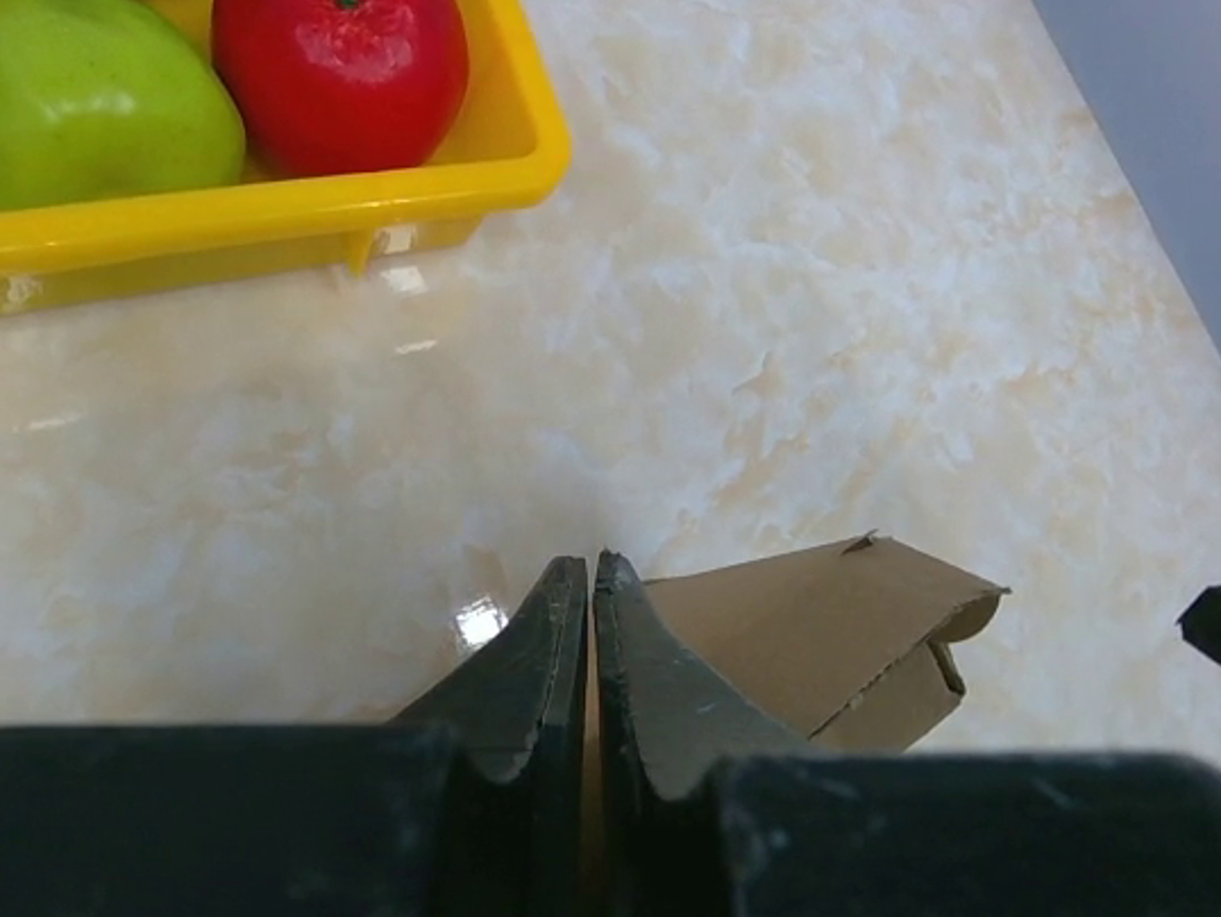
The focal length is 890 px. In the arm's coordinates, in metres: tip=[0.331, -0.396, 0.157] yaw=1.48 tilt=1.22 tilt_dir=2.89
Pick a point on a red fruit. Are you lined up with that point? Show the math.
Red fruit: pixel (337, 19)
Spot straight below the gripper: (410, 659)
Error right in the image ≈ -0.047 m
Error up in the image ≈ 0.160 m
Image right, in the arm's axes = (cos(yaw), sin(yaw)) = (cos(1.48), sin(1.48)) = (0.091, 0.996)
Image up, in the arm's axes = (-sin(yaw), cos(yaw)) = (-0.996, 0.091)
Move = error right * image right + error up * image up = -0.047 * (0.091, 0.996) + 0.160 * (-0.996, 0.091) = (-0.164, -0.032) m
Target = tip + move = (0.331, -0.396) + (-0.164, -0.032) = (0.167, -0.428) m
Distance to move = sqrt((-0.164)^2 + (-0.032)^2) = 0.167 m
Lined up (within 0.02 m)? 0.167 >= 0.02, so no
